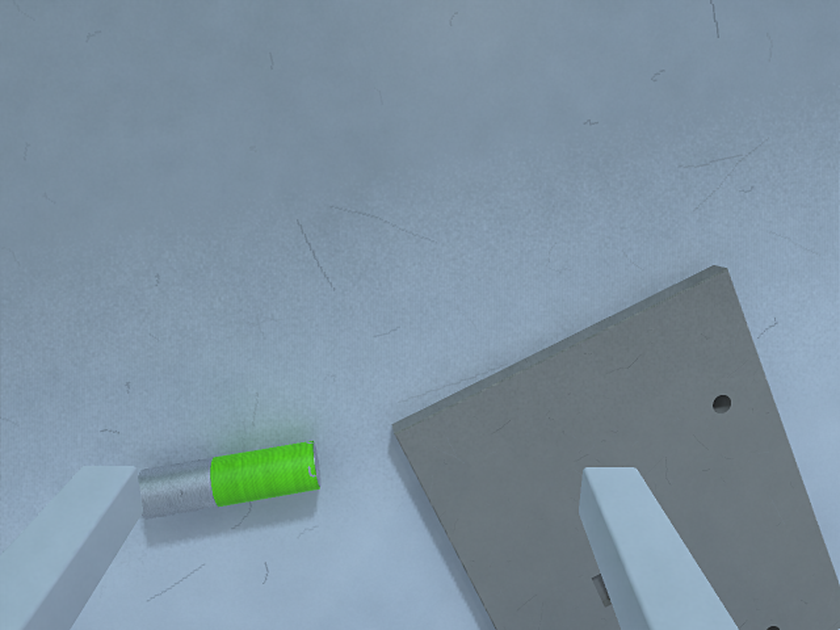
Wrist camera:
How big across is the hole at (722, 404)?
Roughly 0.6 cm
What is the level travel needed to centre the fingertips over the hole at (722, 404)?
Roughly 11.6 cm
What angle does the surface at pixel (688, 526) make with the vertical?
Roughly 90°
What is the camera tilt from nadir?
Roughly 14°
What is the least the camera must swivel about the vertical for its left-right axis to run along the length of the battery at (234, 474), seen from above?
Roughly 7°
